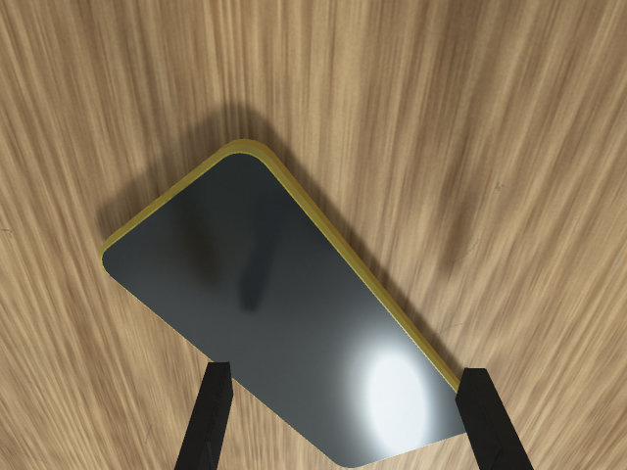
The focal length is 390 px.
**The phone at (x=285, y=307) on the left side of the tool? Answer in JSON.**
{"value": true}

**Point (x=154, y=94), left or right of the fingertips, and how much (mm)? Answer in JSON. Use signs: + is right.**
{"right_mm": -55}

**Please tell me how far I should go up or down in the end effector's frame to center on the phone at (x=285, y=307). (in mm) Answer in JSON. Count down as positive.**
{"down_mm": -15}

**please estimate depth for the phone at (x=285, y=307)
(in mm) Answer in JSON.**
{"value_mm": 136}

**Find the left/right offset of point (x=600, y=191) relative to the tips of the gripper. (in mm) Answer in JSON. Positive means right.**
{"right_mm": 74}

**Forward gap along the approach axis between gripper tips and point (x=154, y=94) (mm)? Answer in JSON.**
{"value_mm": 26}

